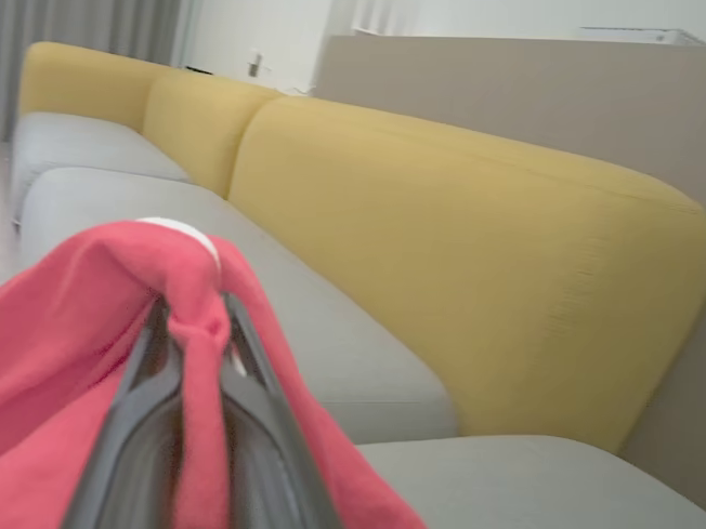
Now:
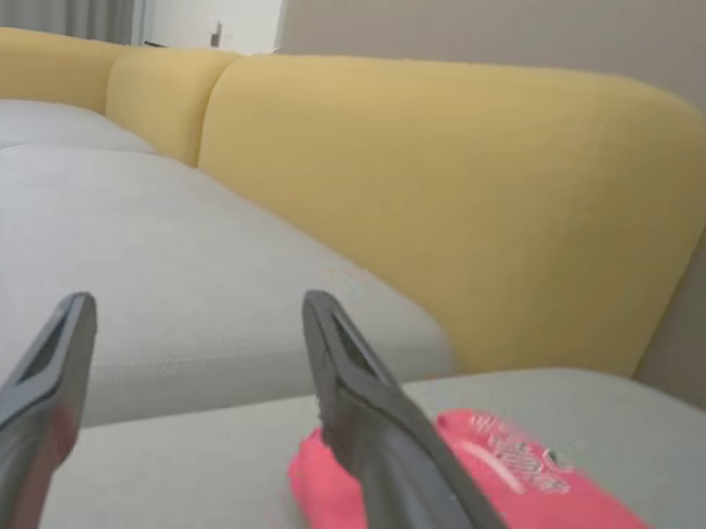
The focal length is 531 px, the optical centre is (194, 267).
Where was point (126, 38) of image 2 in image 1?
[166, 56]
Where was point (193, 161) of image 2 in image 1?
[224, 192]
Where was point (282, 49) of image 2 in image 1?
[317, 89]
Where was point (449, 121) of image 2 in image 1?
[467, 195]
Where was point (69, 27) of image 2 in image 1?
[113, 40]
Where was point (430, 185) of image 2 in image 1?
[444, 251]
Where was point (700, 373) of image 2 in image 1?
[685, 447]
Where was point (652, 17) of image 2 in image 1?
[668, 108]
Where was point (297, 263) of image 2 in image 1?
[315, 308]
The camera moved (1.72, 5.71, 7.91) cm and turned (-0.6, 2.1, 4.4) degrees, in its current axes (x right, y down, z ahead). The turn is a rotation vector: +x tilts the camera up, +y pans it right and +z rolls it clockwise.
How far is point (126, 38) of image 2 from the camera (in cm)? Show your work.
In image 1: (166, 56)
Lens distortion: small
Without the rotation = (166, 56) rotated by (0.6, -2.1, -4.4) degrees = (130, 52)
Shift in y = 52 − 38 = 14 px
Pixels from centre = 52 − 267 = -215 px
Depth = (focal length × move down − pixels from centre × move ahead) ÷ shift = (531 × 5.71 − (-215) × 7.91) ÷ 14 = (3032.01 − (-1700.65)) ÷ 14 = 4732.66 ÷ 14 = 338.0 cm
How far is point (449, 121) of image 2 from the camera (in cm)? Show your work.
In image 1: (467, 195)
Lens distortion: small
Without the rotation = (467, 195) rotated by (0.6, -2.1, -4.4) degrees = (437, 171)
Shift in y = 171 − 121 = 50 px
Pixels from centre = 171 − 267 = -96 px
Depth = (focal length × move down − pixels from centre × move ahead) ÷ shift = (531 × 5.71 − (-96) × 7.91) ÷ 50 = (3032.01 − (-759.36)) ÷ 50 = 3791.37 ÷ 50 = 75.8 cm
